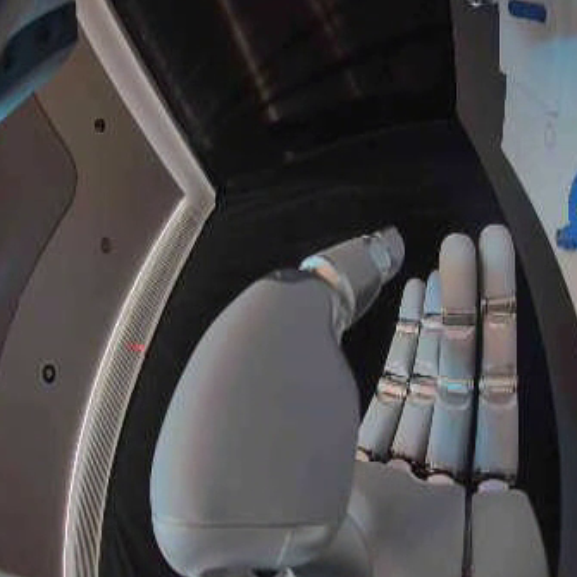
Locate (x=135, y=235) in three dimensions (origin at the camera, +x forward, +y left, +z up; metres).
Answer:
(1.486, 1.076, 0.315)

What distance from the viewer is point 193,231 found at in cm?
164.2

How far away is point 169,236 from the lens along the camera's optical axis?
5.031ft

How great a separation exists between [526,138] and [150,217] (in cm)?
191.0

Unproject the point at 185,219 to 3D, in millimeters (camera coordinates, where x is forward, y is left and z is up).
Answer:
(1646, 759, 406)

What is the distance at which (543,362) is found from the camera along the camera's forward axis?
0.587 feet

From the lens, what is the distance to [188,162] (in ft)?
5.69

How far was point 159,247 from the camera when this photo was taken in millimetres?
1472

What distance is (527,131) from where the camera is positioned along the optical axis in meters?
0.17

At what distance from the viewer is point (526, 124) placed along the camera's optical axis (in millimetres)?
174

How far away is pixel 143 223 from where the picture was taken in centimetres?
152.8

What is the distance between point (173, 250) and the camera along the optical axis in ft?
4.95

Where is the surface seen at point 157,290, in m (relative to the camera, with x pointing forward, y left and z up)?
(1.362, 0.810, 0.009)
